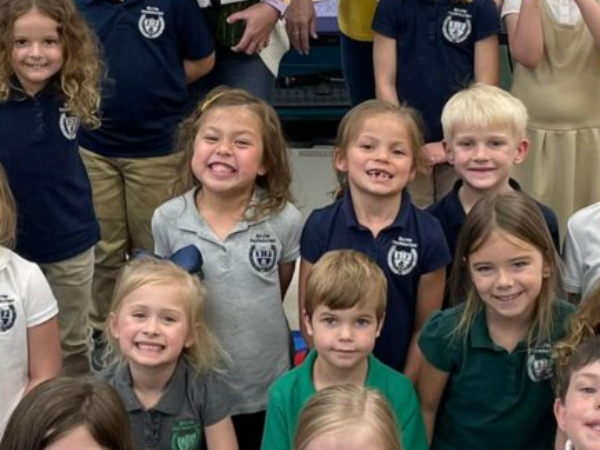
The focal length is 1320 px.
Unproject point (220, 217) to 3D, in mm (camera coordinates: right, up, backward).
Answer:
(-171, 16, -2831)

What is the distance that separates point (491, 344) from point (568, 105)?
992 mm

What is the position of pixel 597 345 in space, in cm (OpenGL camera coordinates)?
(50, -20, -218)

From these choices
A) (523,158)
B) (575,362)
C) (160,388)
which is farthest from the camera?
(523,158)

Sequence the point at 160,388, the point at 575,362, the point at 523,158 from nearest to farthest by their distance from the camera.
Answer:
1. the point at 575,362
2. the point at 160,388
3. the point at 523,158

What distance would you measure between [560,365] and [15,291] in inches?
43.9

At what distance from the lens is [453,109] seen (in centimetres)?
287

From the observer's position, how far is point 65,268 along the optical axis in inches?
126

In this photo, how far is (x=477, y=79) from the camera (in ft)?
10.6

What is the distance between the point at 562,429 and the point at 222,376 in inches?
27.5

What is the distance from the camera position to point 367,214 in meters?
2.74

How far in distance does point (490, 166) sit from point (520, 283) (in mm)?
411

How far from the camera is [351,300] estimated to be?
2.44 metres

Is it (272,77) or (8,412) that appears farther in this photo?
(272,77)

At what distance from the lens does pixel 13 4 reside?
9.83ft

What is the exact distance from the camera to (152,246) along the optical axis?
3.47 m

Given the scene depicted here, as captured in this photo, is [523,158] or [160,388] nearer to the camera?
[160,388]

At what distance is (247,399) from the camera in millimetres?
2810

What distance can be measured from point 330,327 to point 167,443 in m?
0.42

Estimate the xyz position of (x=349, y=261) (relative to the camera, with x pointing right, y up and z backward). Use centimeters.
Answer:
(9, -7, -247)

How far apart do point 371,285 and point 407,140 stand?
40cm

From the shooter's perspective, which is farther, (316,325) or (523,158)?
(523,158)

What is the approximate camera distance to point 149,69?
3247 mm
